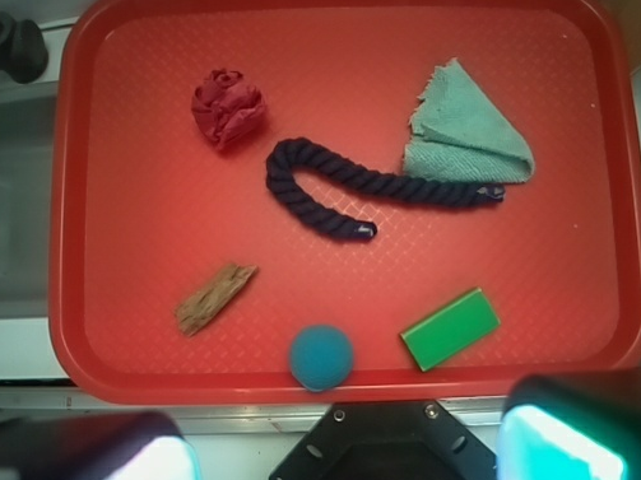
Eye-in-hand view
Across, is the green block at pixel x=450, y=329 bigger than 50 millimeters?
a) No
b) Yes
a)

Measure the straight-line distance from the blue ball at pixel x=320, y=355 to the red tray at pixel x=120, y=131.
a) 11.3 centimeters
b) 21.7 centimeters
b)

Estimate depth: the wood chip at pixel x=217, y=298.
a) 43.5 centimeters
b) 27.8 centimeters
b)

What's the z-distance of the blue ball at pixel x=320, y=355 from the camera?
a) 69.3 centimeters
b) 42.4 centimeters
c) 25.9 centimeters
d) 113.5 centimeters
c)

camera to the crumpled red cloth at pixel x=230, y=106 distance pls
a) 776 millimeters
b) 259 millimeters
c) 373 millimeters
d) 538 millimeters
b)

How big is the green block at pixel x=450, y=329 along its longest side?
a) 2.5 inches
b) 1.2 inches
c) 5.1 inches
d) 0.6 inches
a)

